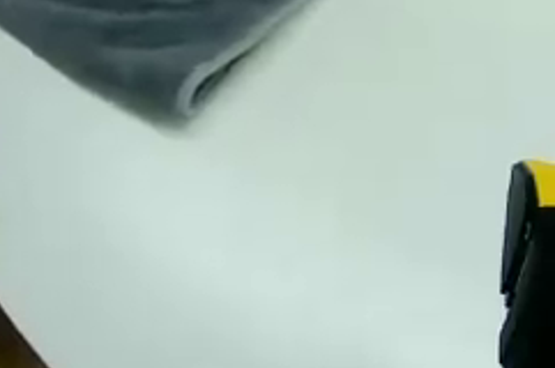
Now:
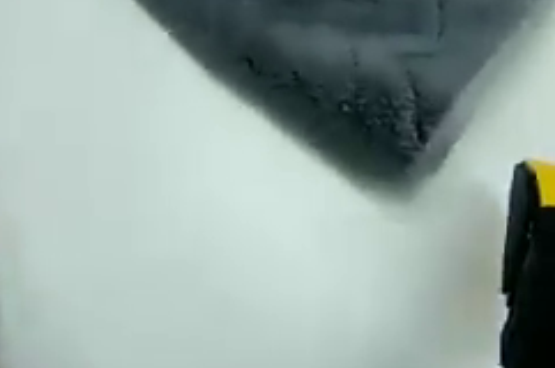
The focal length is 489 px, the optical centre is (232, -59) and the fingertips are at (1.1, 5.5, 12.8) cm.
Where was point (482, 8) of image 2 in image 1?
[218, 24]
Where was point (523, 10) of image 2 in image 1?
[254, 20]
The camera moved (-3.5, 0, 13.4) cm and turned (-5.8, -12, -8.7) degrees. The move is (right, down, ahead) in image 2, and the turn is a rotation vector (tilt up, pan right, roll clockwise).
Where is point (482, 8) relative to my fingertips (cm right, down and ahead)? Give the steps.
In image 1: (218, 24)
Lens distortion: too large to triangulate
Estimated depth ~ 15.5 cm
Right of the camera ~ 8.8 cm
Down from the camera ~ 2.3 cm
From the fingertips = (right, down, depth) - fingertips = (8.8, 2.3, 15.5) - (1.1, 5.5, 12.8) = (7.7, -3.2, 2.7) cm
Between the fingers? no
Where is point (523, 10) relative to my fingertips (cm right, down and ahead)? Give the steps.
In image 1: (254, 20)
Lens distortion: too large to triangulate
Estimated depth ~ 15.4 cm
Right of the camera ~ 10.6 cm
Down from the camera ~ 2.5 cm
From the fingertips = (right, down, depth) - fingertips = (10.6, 2.5, 15.4) - (1.1, 5.5, 12.8) = (9.5, -3.0, 2.6) cm
Between the fingers? no
